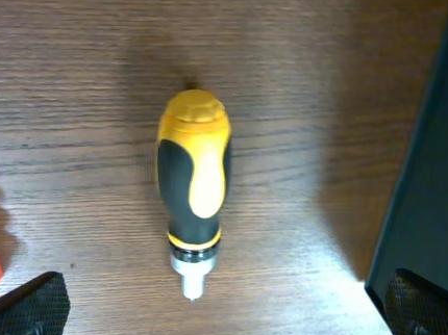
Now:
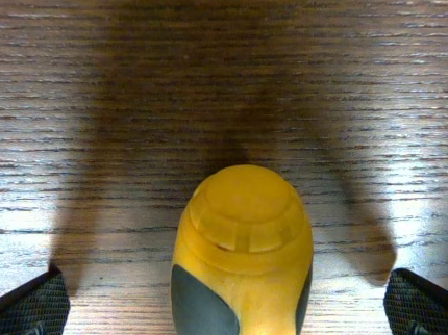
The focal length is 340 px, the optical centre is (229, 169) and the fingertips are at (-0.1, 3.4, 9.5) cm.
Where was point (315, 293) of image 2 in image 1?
[243, 186]
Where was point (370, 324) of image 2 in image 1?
[281, 209]
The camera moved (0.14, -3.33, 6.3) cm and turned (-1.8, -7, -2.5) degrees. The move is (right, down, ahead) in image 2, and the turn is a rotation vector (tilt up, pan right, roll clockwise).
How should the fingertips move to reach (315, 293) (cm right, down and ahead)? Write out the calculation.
Same point in image 1: (243, 186)
Lens distortion: small
With the camera's turn undone = (243, 186) rotated by (1.8, 7, 2.5) degrees = (284, 177)
Shift in y = 177 - 293 = -116 px
Pixels from centre = 177 - 169 = 8 px
Depth = (focal length * move down - pixels from centre * move ahead) / shift = (340 * (-3.33) - 8 * 6.3) / (-116) = (-1132.2 - 50.4) / (-116) = -1182.6 / (-116) = 10.2 cm
Right of the camera = (x - centre x) * depth / focal length = (315 - 229) * 10.2 / 340 = 2.6 cm
Down from the camera = (y - centre y) * depth / focal length = (293 - 169) * 10.2 / 340 = 3.7 cm
Offset = (right, down, depth) - fingertips = (2.6, 3.7, 10.2) - (-0.1, 3.4, 9.5) = (2.7, 0.3, 0.7) cm
Would the fingertips close on that exact spot? maybe
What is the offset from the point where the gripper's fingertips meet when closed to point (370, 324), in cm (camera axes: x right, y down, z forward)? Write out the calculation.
Same point in image 1: (281, 209)
Lens distortion: small
With the camera's turn undone = (281, 209) rotated by (1.8, 7, 2.5) degrees = (323, 202)
Shift in y = 202 - 324 = -122 px
Pixels from centre = 202 - 169 = 33 px
Depth = (focal length * move down - pixels from centre * move ahead) / shift = (340 * (-3.33) - 33 * 6.3) / (-122) = (-1132.2 - 207.9) / (-122) = -1340.1 / (-122) = 11.0 cm
Right of the camera = (x - centre x) * depth / focal length = (370 - 229) * 11.0 / 340 = 4.6 cm
Down from the camera = (y - centre y) * depth / focal length = (324 - 169) * 11.0 / 340 = 5.0 cm
Offset = (right, down, depth) - fingertips = (4.6, 5.0, 11.0) - (-0.1, 3.4, 9.5) = (4.7, 1.6, 1.5) cm
Would the fingertips close on that exact spot? no
